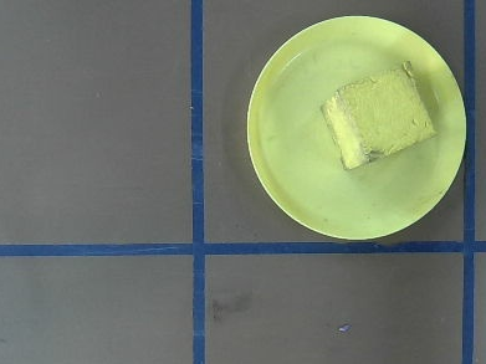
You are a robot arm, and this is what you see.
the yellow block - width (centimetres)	7.4
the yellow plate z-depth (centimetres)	48.8
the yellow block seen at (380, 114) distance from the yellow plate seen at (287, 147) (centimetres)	8.6
